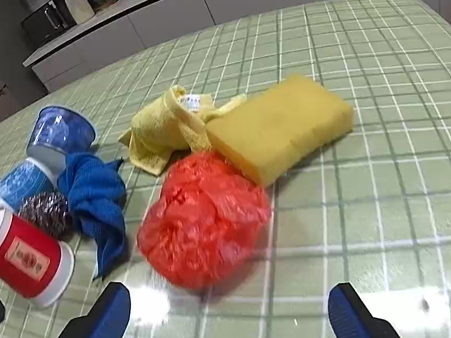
Along the viewing direction, how far away is the yellow sponge at (281, 125) in millimetres? Roughly is fine. Answer "not visible" if you can't see it. -> Estimated at 222 millimeters.
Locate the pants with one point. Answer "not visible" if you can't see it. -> not visible
Locate the yellow cloth and estimate the distance from the camera (millimetres). Answer "not visible" if you can't see it. -> (162, 125), 252 millimeters
is the crumpled red plastic bag thinner than 40 millimeters across
Answer "not visible" if you can't see it. -> no
Is there a steel scourer in view? -> yes
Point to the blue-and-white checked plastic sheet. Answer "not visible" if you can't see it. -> not visible
